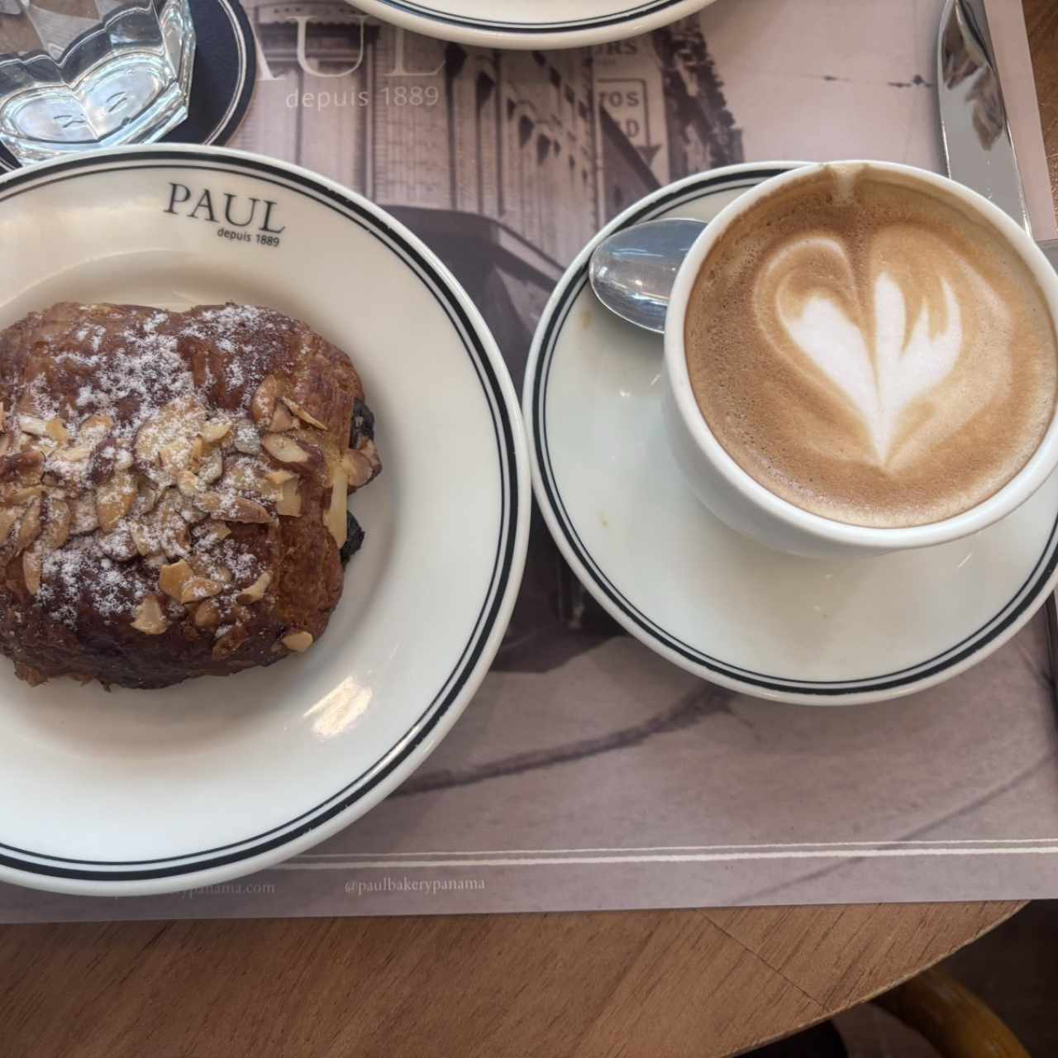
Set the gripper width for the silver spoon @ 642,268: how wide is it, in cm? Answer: About 3.3 cm across.
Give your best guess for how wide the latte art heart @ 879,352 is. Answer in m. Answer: Something like 0.045 m.
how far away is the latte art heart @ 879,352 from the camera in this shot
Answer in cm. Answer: Estimated at 30.8 cm.
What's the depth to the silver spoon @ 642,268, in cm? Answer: 34.5 cm or so.
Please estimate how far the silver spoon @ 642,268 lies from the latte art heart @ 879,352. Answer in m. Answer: Estimated: 0.073 m.
